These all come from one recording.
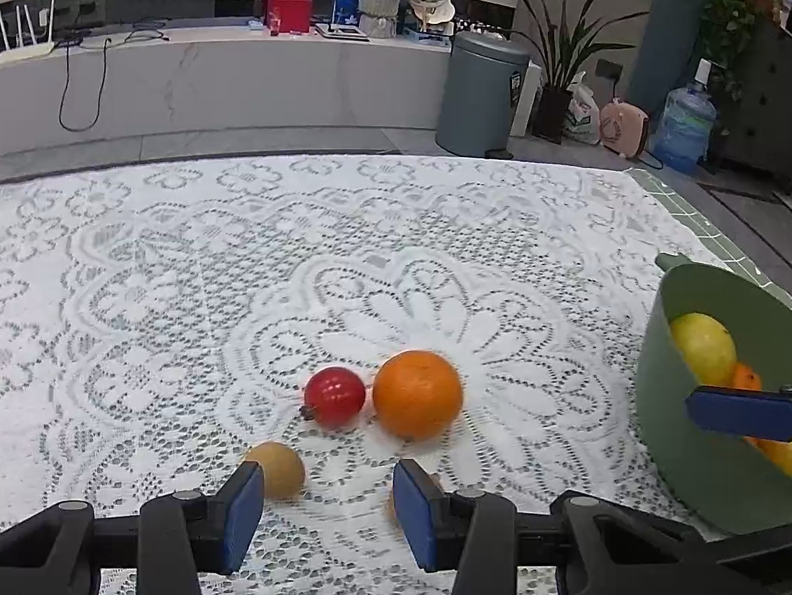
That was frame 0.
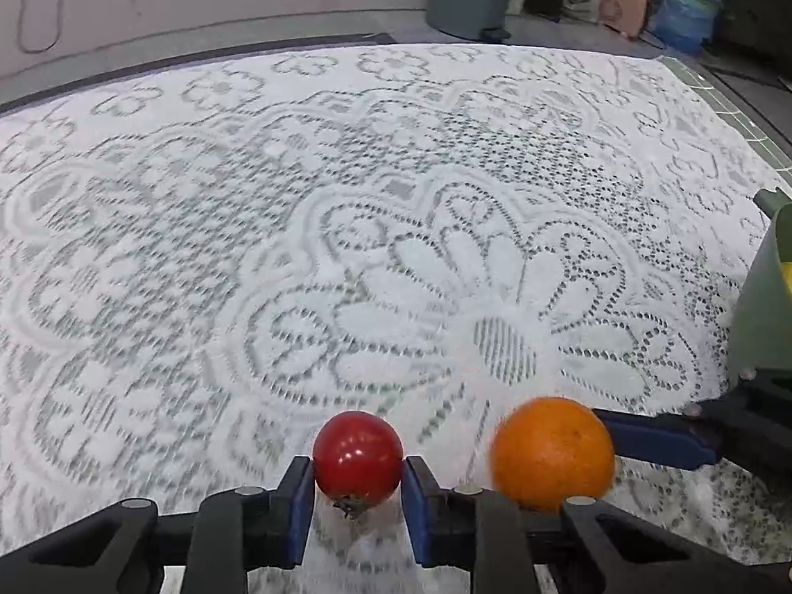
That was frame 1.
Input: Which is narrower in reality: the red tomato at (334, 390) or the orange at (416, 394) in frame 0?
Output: the red tomato
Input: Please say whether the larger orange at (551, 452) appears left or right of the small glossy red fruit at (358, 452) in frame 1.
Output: right
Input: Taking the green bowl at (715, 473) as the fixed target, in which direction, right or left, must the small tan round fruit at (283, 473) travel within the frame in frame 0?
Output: right
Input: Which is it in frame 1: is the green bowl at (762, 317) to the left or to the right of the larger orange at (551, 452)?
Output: right
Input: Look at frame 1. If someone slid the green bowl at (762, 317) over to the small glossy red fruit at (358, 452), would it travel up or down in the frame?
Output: down
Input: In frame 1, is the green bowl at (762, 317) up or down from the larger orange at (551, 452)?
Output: up
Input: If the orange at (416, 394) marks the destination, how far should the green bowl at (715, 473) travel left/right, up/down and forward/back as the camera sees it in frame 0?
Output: left by 156 millimeters / up by 42 millimeters / forward by 46 millimeters
